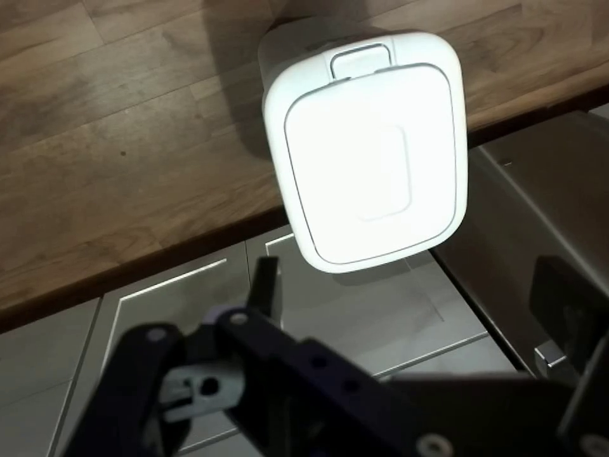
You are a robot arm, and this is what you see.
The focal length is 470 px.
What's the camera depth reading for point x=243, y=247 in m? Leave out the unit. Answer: 1.32
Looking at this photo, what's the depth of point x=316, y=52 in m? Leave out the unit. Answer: 0.67
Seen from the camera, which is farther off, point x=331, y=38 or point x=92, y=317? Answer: point x=92, y=317
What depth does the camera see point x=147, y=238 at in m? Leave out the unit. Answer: 1.38
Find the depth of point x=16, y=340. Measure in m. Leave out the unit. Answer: 1.27
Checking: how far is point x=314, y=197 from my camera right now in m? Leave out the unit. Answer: 0.75
